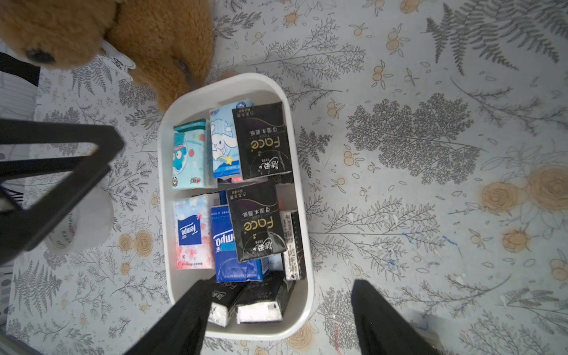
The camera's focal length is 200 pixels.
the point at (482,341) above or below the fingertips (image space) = below
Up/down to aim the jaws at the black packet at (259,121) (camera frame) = up
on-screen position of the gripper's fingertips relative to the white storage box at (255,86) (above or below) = below
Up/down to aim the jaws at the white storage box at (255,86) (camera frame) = up
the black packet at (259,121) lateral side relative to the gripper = left
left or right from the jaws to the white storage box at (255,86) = left
